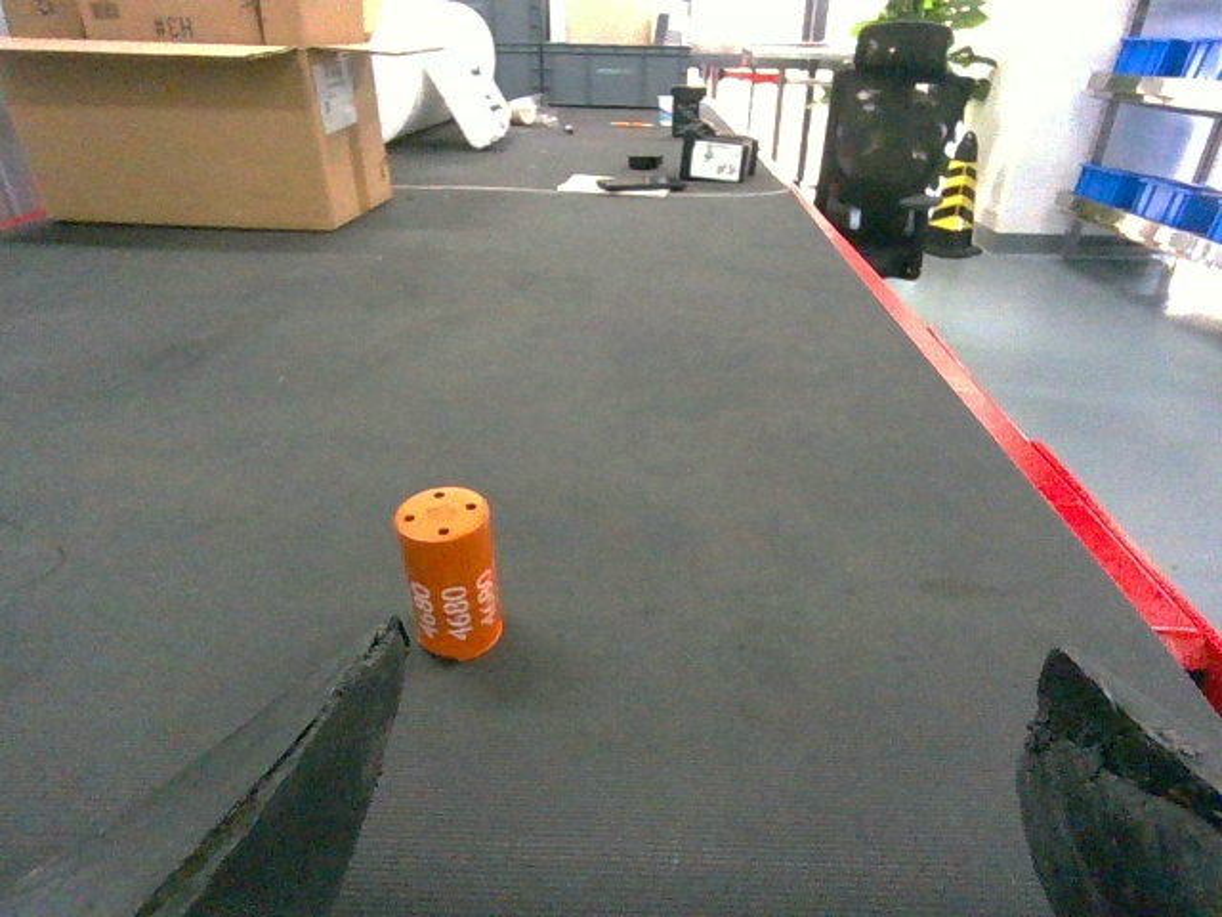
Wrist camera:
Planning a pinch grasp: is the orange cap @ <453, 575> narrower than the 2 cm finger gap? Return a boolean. false
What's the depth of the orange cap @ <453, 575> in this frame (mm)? 362 mm
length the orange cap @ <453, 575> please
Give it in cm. 8.9 cm
